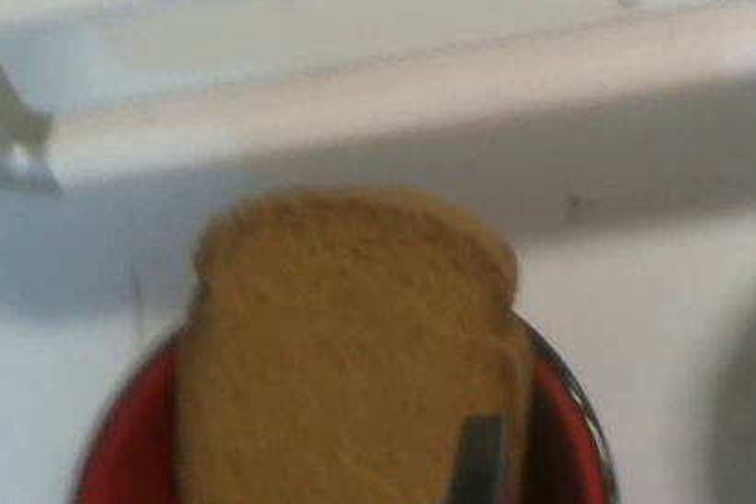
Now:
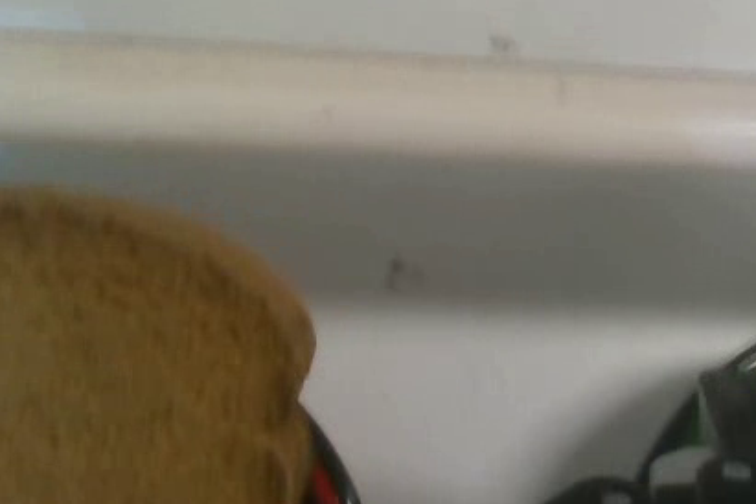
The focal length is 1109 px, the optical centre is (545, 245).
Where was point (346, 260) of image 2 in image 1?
[530, 202]
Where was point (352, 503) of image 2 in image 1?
[572, 385]
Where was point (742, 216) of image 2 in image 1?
out of view
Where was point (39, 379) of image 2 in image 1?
[325, 324]
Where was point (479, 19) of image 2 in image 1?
out of view
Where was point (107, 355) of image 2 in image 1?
[369, 298]
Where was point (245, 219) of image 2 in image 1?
[444, 184]
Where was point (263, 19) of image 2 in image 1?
[427, 19]
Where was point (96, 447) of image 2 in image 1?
[374, 368]
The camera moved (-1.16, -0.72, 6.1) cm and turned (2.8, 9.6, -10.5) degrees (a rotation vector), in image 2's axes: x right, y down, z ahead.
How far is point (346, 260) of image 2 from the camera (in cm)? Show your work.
Same point in image 1: (530, 202)
Lens distortion: small
Without the rotation = (530, 202) rotated by (-2.8, -9.6, 10.5) degrees = (346, 237)
Disparity in y = 237 - 260 = -23 px
Pixels from centre = 237 - 245 = -8 px
Depth = (focal length * move down - pixels from centre * move ahead) / disparity = (1109 * (-0.72) - (-8) * 6.1) / (-23) = (-798.48 - (-48.8)) / (-23) = -749.68 / (-23) = 32.6 cm
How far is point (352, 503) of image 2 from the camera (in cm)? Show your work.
Same point in image 1: (572, 385)
Lens distortion: small
Without the rotation = (572, 385) rotated by (-2.8, -9.6, 10.5) degrees = (354, 428)
Disparity in y = 428 - 503 = -75 px
Pixels from centre = 428 - 245 = 183 px
Depth = (focal length * move down - pixels from centre * move ahead) / disparity = (1109 * (-0.72) - 183 * 6.1) / (-75) = (-798.48 - 1116.3) / (-75) = -1914.78 / (-75) = 25.5 cm
